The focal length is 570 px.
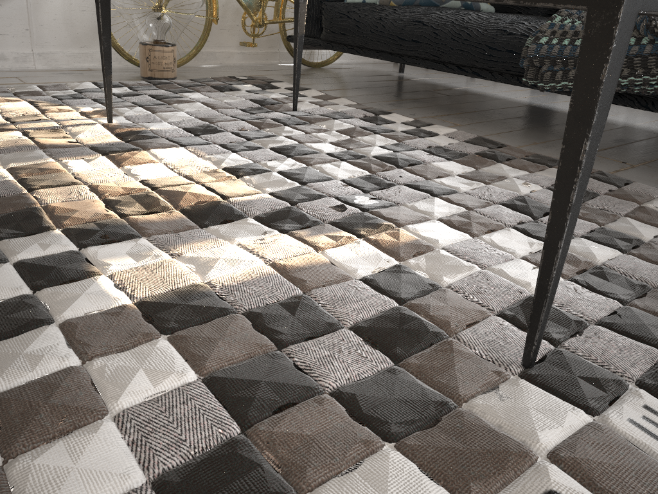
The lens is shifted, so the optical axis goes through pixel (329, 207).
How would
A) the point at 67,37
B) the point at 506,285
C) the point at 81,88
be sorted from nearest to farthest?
the point at 506,285, the point at 81,88, the point at 67,37

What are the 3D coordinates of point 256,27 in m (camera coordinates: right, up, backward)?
(-0.43, 1.07, -3.38)

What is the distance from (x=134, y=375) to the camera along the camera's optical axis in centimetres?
64

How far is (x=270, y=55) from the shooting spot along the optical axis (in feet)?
11.4

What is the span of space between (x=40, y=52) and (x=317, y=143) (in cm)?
172

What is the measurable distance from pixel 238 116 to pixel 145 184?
2.54 ft

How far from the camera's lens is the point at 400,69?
3.57m

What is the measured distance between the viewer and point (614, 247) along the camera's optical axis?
1127mm

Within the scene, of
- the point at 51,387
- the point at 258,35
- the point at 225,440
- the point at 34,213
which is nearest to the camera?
the point at 225,440

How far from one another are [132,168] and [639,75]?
1431 millimetres

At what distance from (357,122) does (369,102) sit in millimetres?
547

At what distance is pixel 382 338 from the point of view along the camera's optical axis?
752 millimetres

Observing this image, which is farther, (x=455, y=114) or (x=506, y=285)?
(x=455, y=114)

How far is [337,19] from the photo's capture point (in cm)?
266

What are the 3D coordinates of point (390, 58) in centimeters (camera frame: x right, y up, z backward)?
(27, 65, -247)

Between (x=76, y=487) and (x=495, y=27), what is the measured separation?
2.05 m

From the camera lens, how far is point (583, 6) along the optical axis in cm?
57

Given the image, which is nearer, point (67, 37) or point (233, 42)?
point (67, 37)

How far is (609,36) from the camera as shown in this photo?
56 cm

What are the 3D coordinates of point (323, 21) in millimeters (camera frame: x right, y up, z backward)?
(-26, 899, -2741)

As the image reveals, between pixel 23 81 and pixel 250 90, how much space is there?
3.06 feet

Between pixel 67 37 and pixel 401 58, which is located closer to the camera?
pixel 401 58

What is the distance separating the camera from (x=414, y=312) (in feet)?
2.67
